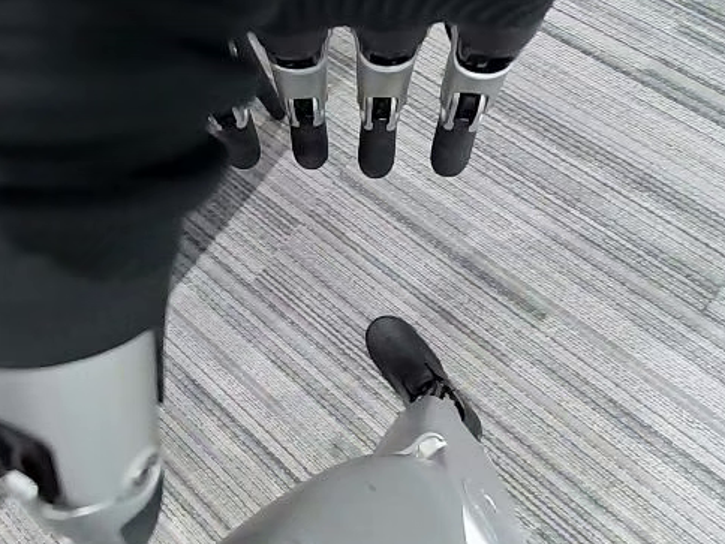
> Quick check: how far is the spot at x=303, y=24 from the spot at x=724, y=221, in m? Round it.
0.65
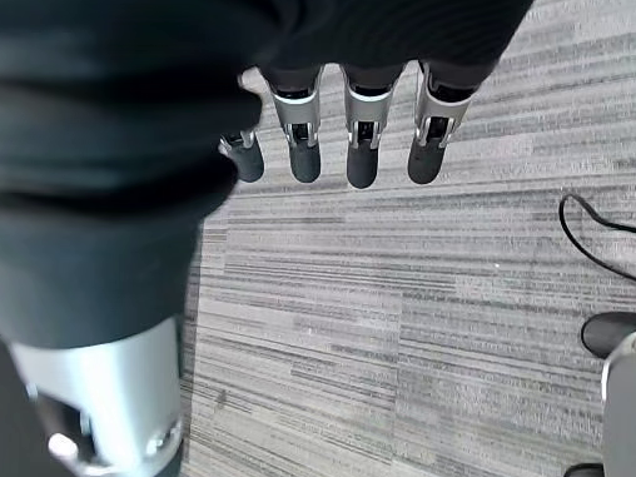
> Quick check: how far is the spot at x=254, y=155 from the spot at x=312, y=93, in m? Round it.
0.04
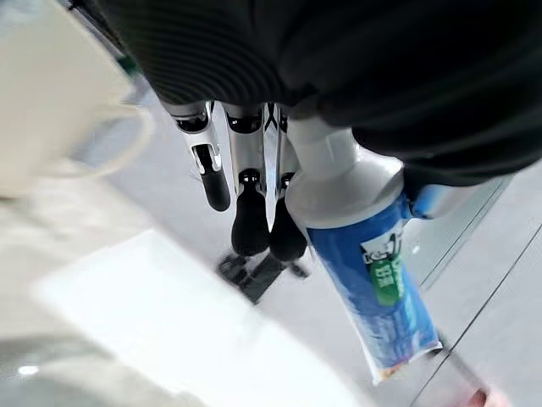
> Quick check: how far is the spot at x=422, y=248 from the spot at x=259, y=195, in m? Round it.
0.68
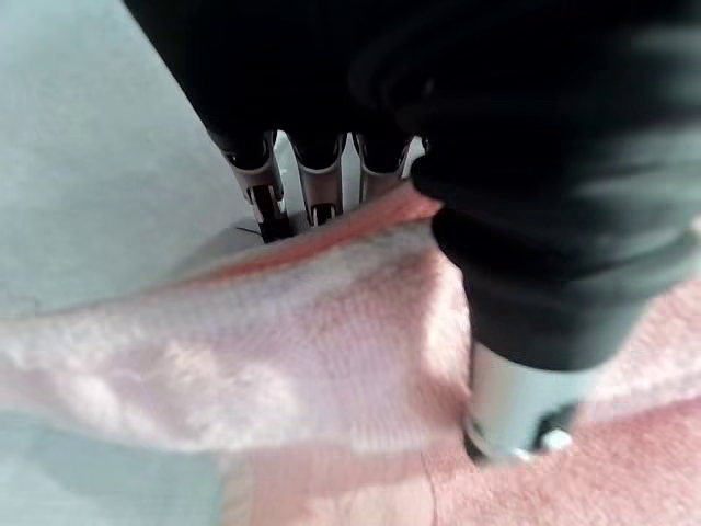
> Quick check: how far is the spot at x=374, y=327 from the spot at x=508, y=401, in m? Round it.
0.05
